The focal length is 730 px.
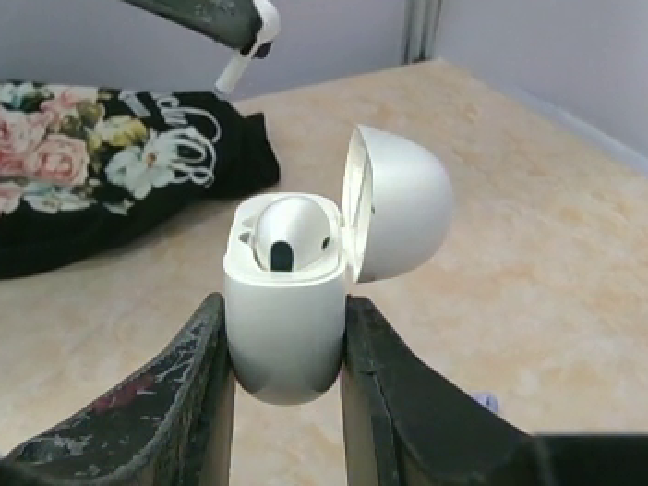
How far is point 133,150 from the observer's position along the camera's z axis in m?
0.603

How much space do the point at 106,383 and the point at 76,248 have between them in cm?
12.7

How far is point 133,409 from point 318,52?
836 mm

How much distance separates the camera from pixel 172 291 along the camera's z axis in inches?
21.01

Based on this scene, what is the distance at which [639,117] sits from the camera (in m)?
0.713

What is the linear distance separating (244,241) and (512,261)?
1.611 feet

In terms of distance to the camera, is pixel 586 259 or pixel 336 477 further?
pixel 586 259

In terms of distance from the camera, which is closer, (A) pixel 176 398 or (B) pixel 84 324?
(A) pixel 176 398

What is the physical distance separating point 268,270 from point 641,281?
1.718 feet

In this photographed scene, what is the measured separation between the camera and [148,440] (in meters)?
0.079

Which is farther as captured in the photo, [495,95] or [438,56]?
[438,56]

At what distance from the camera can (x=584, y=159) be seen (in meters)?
0.722

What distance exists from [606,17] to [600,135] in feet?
0.392

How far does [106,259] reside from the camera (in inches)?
22.00

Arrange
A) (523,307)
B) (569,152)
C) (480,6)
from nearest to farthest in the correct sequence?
(523,307) → (569,152) → (480,6)

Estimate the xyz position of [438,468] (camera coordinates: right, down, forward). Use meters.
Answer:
(0.010, 0.020, 0.066)

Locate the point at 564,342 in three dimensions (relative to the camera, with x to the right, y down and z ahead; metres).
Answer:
(0.168, 0.069, 0.512)

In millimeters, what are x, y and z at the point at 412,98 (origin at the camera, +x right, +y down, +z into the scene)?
(100, -163, 812)

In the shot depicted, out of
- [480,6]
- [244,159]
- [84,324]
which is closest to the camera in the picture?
[84,324]

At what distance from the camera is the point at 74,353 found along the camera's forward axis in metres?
0.479

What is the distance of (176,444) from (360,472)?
3.0 centimetres

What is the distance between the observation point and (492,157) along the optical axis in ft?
2.337

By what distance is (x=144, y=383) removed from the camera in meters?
0.099
